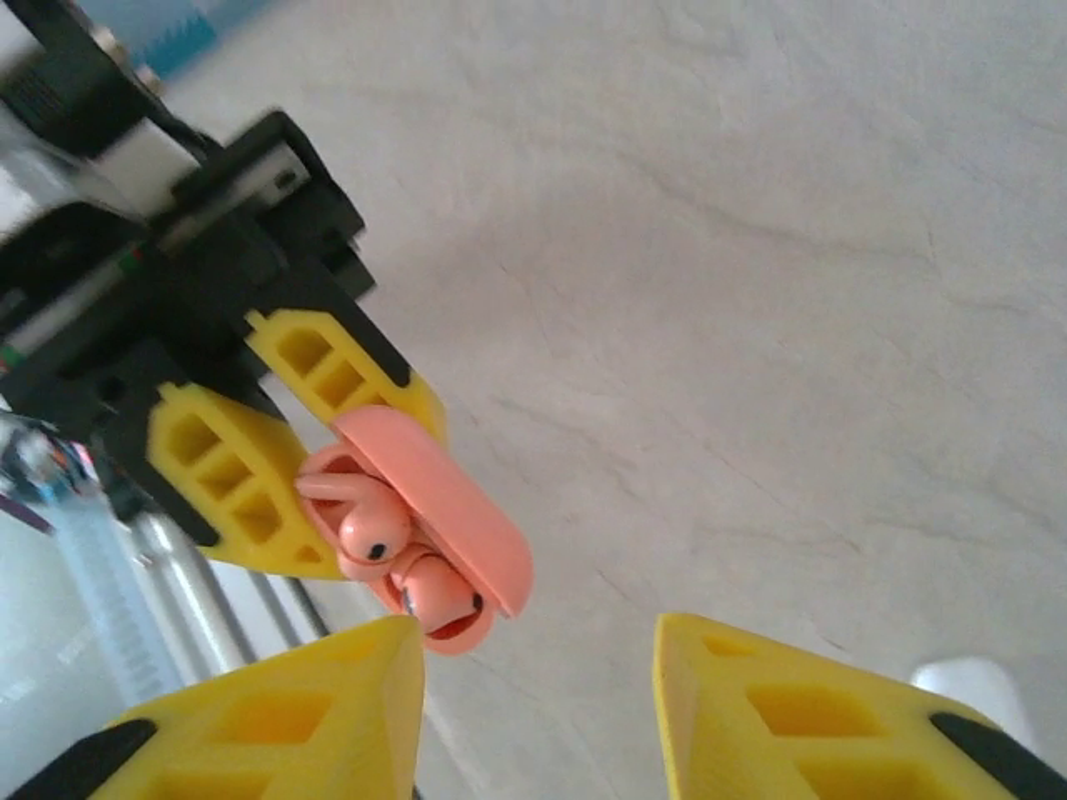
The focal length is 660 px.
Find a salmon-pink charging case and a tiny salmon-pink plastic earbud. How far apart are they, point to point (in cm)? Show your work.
Salmon-pink charging case: at (457, 525), depth ≈ 13.7 cm
Tiny salmon-pink plastic earbud: at (375, 524), depth ≈ 14.2 cm
Gap across the image ≈ 1.8 cm
Depth gap = 14.2 - 13.7 = 0.5 cm
Straight-line distance = √(gap across the image² + depth gap²) = √(1.8² + 0.5²) = 1.9 cm
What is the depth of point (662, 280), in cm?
43.2
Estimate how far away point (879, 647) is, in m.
0.347
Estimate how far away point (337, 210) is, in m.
0.181
